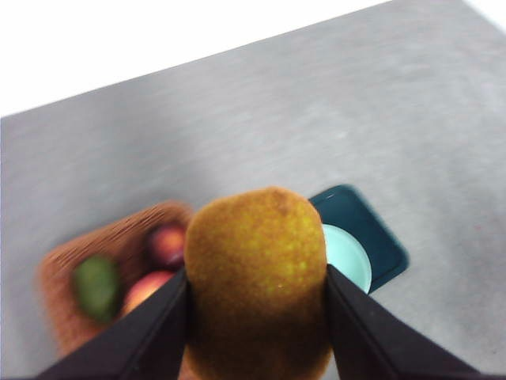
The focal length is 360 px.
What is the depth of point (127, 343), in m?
0.078
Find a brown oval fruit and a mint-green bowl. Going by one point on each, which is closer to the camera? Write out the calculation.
Brown oval fruit: at (255, 259), depth ≈ 10.1 cm
Mint-green bowl: at (346, 255), depth ≈ 49.5 cm
Depths: 10.1 < 49.5
Closer: brown oval fruit
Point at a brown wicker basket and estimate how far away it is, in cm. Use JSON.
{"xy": [118, 241], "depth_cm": 46.6}
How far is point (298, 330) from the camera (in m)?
0.102
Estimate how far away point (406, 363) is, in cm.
6.9
